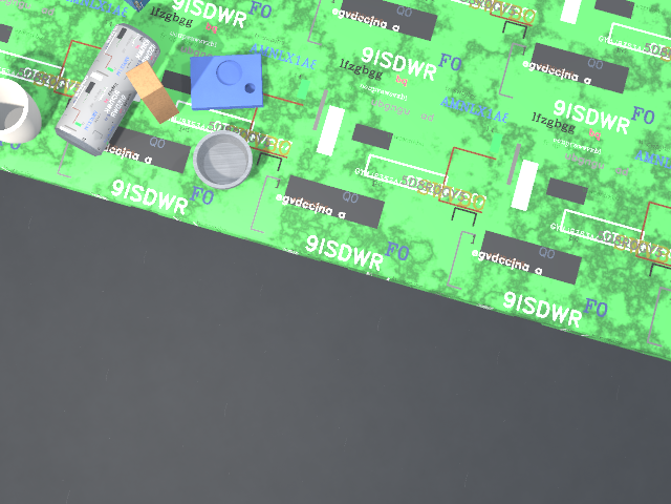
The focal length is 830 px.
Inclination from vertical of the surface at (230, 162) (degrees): 90
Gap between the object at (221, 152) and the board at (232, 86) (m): 0.032
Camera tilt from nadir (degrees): 7
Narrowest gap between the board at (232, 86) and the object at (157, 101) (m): 0.014
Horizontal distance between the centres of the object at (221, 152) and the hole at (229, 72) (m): 0.099
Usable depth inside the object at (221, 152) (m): 0.019
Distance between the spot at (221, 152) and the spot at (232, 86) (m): 0.072
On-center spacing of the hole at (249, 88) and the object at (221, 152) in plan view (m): 0.085
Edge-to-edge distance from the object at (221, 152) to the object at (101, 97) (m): 0.084
